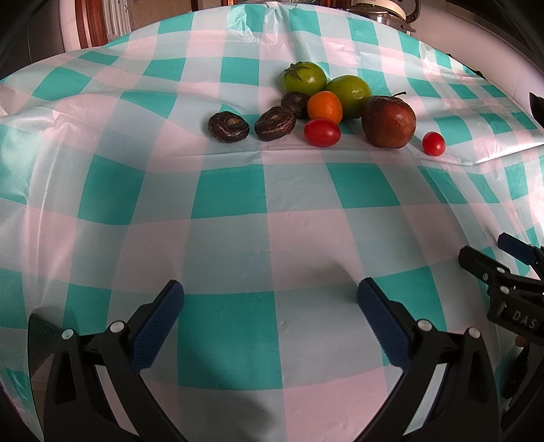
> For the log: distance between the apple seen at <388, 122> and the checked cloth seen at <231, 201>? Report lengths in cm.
17.3 cm.
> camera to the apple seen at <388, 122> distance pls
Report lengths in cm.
17.0 cm.
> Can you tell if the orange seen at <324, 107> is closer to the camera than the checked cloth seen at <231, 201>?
No.
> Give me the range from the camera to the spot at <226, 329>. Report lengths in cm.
10.3 cm.
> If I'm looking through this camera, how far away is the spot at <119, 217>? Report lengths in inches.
5.8 in.
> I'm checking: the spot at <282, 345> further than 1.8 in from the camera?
Yes.
